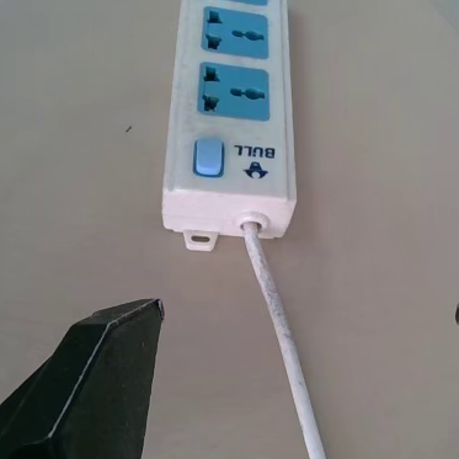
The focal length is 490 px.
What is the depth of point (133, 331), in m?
0.09
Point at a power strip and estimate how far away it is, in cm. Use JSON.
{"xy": [228, 160], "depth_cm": 21.2}
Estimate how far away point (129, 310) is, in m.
0.09
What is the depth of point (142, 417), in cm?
9.0
